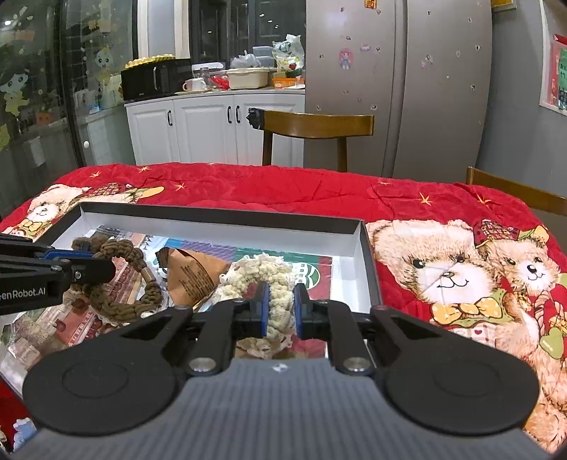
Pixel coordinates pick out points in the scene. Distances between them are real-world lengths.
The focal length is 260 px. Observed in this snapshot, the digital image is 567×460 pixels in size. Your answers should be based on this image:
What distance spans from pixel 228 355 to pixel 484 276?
257mm

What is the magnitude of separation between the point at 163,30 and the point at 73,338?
2.377 metres

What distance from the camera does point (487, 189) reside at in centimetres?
35.4

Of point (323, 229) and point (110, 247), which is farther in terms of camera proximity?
point (323, 229)

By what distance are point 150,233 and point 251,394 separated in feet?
0.806

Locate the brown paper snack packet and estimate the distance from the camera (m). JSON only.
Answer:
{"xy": [191, 274], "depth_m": 0.169}

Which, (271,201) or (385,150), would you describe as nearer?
(271,201)

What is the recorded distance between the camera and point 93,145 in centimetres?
152.6

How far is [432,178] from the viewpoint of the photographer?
1.171 meters

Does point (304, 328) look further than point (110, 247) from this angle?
No

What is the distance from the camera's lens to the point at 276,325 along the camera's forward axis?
5.06 inches

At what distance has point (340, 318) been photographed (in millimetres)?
83

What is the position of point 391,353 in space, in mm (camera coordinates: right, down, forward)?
(31, 37, 64)

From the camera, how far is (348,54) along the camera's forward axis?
0.948 meters

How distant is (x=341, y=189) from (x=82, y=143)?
186.9cm

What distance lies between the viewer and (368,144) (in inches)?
45.94

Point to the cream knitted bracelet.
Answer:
[262,274]

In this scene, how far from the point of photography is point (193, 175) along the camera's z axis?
1.323 feet

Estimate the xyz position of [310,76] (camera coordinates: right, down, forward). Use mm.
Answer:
(132, -664, 1042)
